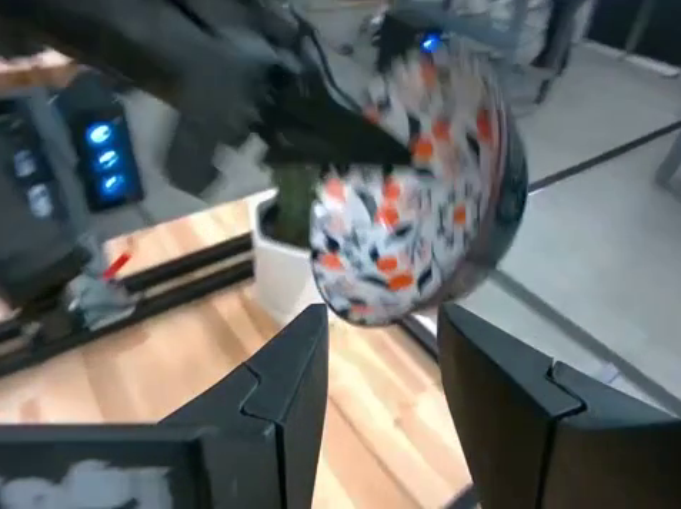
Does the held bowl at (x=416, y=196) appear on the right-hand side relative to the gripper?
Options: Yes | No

Yes

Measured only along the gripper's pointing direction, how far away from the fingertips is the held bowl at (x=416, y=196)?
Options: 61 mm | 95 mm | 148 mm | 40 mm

148 mm

